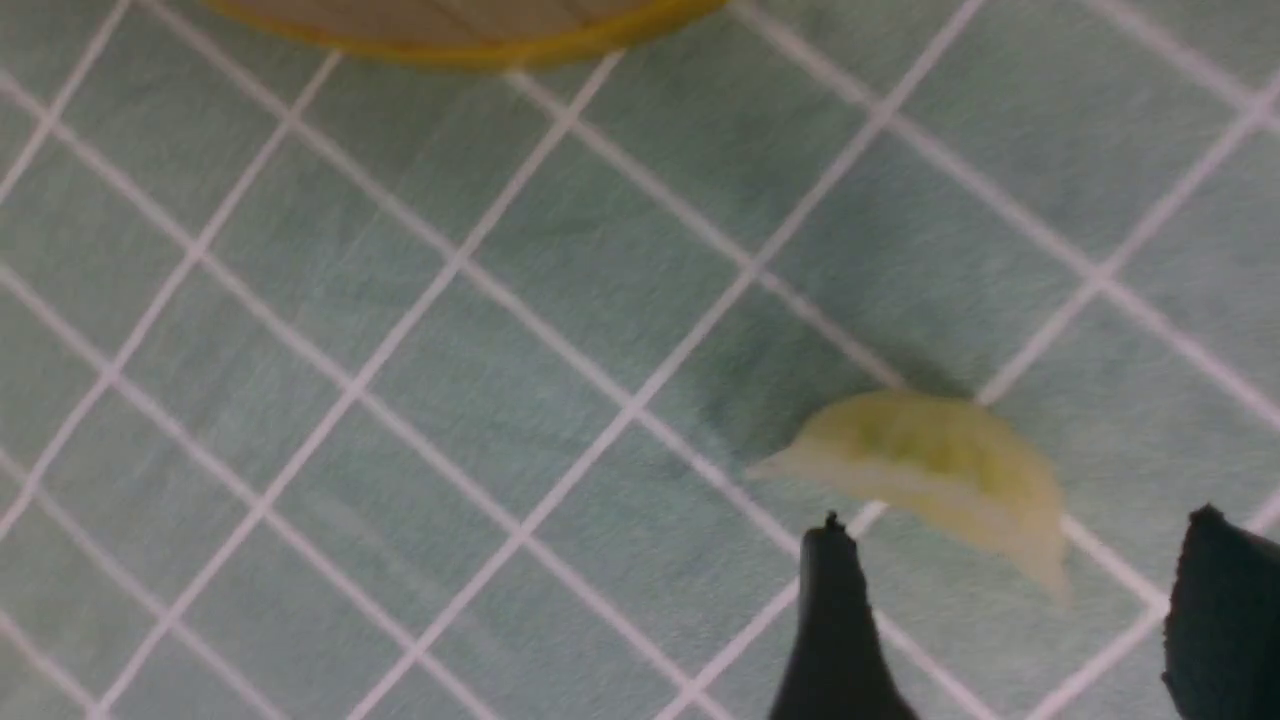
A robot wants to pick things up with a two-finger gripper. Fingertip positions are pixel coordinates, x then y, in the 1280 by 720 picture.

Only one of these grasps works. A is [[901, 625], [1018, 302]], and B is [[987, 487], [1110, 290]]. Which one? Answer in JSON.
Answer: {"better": "A", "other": "finger_hits_object"}

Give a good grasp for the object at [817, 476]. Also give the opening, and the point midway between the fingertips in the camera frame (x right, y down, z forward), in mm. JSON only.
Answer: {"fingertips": [[860, 601], [1023, 313]], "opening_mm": 65, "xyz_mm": [54, 17, 177]}

